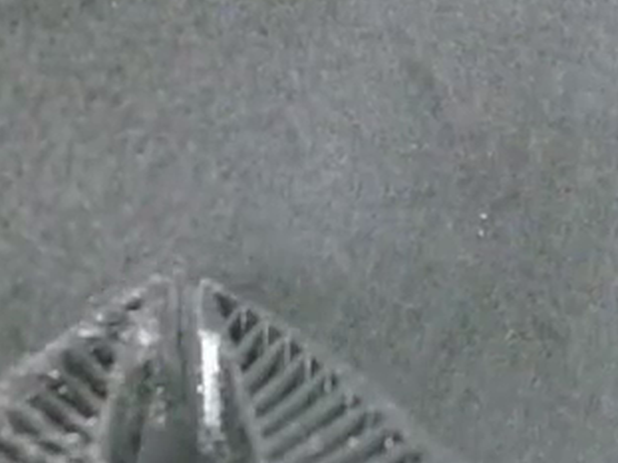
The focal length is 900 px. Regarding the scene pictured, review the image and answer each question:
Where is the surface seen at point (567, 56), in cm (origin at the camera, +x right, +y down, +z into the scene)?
(5.2, -3.5, 18.4)

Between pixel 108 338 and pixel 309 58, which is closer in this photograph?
pixel 108 338

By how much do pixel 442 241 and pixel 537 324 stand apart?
0.025m

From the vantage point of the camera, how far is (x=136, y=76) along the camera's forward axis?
150mm

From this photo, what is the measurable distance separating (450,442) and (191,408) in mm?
53

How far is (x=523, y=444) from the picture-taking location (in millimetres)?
171

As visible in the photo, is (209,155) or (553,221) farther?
(553,221)

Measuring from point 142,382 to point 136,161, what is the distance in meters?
0.046

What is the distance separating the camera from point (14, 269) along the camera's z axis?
0.139m

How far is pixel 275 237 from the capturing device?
15.6 cm

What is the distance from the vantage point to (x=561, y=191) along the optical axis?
18.0 centimetres

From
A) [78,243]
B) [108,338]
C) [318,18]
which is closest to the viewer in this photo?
[108,338]

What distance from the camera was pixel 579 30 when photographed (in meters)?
0.186

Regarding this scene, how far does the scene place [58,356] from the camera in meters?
0.111

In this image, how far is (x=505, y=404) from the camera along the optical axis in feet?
0.560

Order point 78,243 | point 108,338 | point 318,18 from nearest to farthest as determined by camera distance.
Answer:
point 108,338 < point 78,243 < point 318,18

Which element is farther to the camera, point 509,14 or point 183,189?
point 509,14

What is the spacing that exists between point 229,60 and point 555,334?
81mm

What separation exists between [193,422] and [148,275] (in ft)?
0.084

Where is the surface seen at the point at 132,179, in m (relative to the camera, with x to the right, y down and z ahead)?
(-0.029, -0.009, 0.148)

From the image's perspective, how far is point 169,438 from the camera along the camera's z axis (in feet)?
0.446

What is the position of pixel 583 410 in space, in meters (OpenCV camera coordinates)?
(0.052, 0.034, 0.177)

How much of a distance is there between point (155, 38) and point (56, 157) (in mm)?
27
